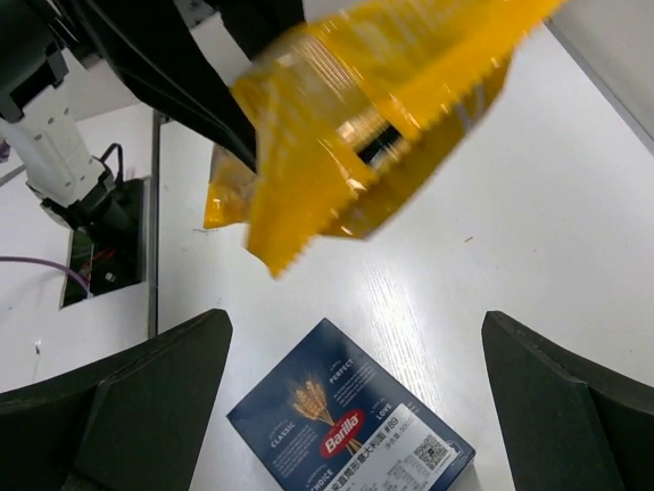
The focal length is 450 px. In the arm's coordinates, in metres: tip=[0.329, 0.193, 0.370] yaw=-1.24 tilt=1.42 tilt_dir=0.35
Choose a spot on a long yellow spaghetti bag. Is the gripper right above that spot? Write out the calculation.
Long yellow spaghetti bag: pixel (357, 101)
Where the gripper would land: (354, 320)
Error right in the image ≈ 0.011 m
Error up in the image ≈ 0.020 m
Image right, in the arm's axes = (cos(yaw), sin(yaw)) = (cos(-1.24), sin(-1.24)) = (0.325, -0.946)
Image up, in the arm's axes = (-sin(yaw), cos(yaw)) = (0.946, 0.325)
Move = error right · image right + error up · image up = 0.011 · (0.325, -0.946) + 0.020 · (0.946, 0.325) = (0.022, -0.004) m
Goal = tip + move = (0.329, 0.193) + (0.022, -0.004) = (0.351, 0.189) m
Distance to move = √(0.022² + (-0.004)²) = 0.022 m
Lined up (within 0.02 m)? 0.022 ≥ 0.02, so no
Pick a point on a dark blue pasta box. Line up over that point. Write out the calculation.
Dark blue pasta box: pixel (363, 457)
Where the gripper would land: (354, 320)
Error right in the image ≈ -0.034 m (as if seen from straight overhead; perspective puts the point's pixel right of the landing spot)
Error up in the image ≈ -0.004 m
Image right, in the arm's axes = (cos(yaw), sin(yaw)) = (cos(-1.24), sin(-1.24)) = (0.325, -0.946)
Image up, in the arm's axes = (-sin(yaw), cos(yaw)) = (0.946, 0.325)
Move = error right · image right + error up · image up = -0.034 · (0.325, -0.946) + (-0.004) · (0.946, 0.325) = (-0.015, 0.031) m
Goal = tip + move = (0.329, 0.193) + (-0.015, 0.031) = (0.314, 0.224) m
Distance to move = √((-0.015)² + 0.031²) = 0.034 m
Lined up already (within 0.02 m)? 0.034 ≥ 0.02, so no
